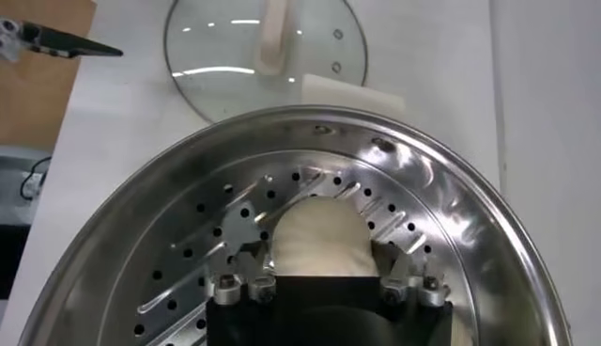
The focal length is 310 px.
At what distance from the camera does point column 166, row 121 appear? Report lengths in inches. 15.3 inches.
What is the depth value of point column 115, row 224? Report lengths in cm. 21.3 centimetres.
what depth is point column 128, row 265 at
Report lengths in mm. 230 millimetres.
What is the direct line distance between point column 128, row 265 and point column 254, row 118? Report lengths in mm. 146 millimetres.
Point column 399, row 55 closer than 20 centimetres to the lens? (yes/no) No.
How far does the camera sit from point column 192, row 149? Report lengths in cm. 23.5 centimetres.
